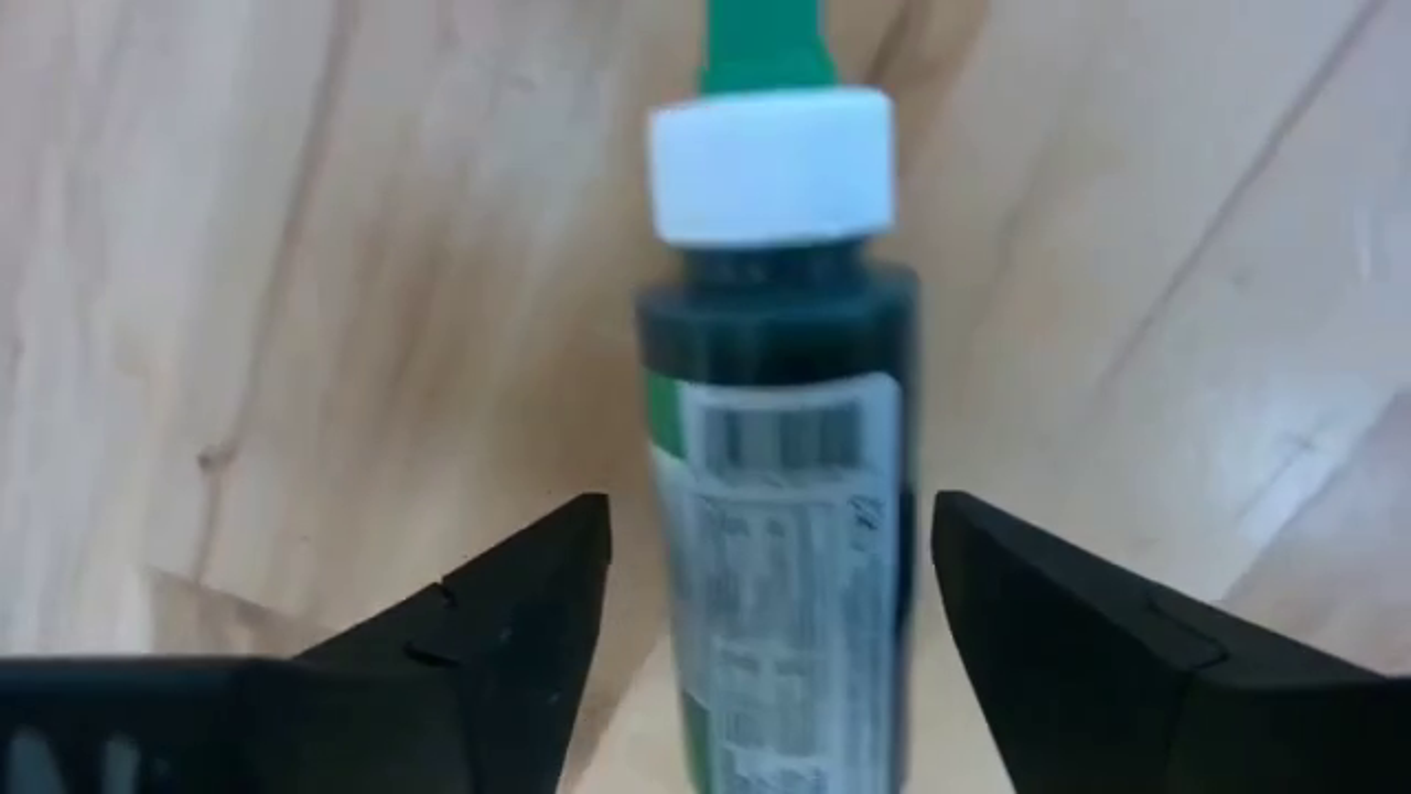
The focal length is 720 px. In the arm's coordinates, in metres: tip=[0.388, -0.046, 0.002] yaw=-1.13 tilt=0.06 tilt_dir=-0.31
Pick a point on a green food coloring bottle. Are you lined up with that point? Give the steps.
Green food coloring bottle: at (777, 508)
Where the gripper would land: (776, 528)
Error right in the image ≈ -0.003 m
Error up in the image ≈ 0.016 m
Image right, in the arm's axes = (cos(yaw), sin(yaw)) = (cos(-1.13), sin(-1.13)) = (0.427, -0.904)
Image up, in the arm's axes = (-sin(yaw), cos(yaw)) = (0.904, 0.427)
Move = error right × image right + error up × image up = -0.003 × (0.427, -0.904) + 0.016 × (0.904, 0.427) = (0.013, 0.010) m
Target = tip + move = (0.388, -0.046) + (0.013, 0.010) = (0.401, -0.036) m
Distance to move = √(0.013² + 0.010²) = 0.016 m
Lined up (within 0.02 m)? 0.016 < 0.02, so yes
